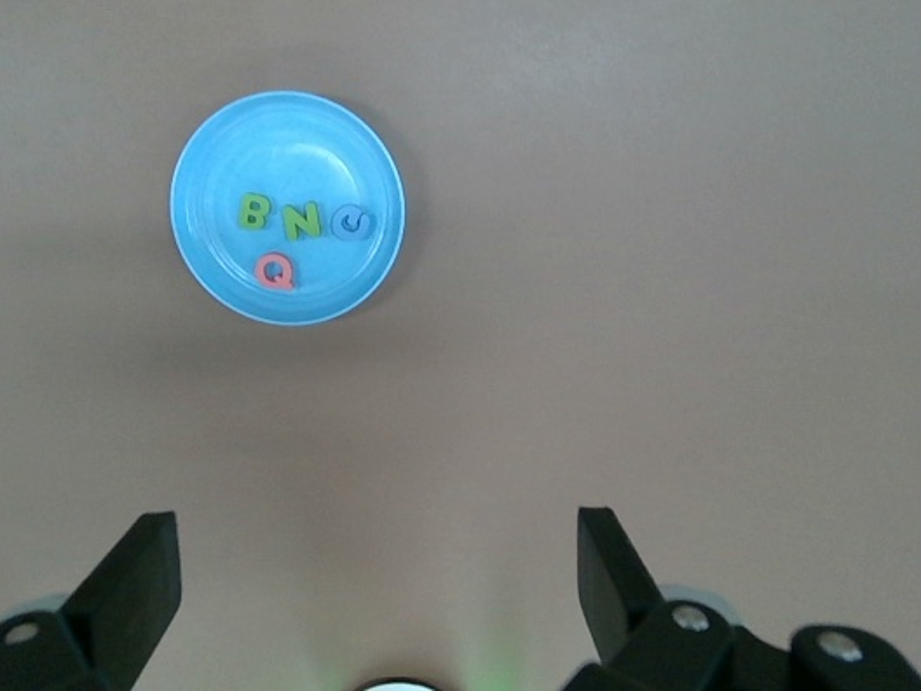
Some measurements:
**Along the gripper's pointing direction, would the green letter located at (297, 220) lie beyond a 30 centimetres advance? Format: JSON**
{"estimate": true}

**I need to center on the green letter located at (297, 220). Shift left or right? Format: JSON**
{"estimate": "left"}

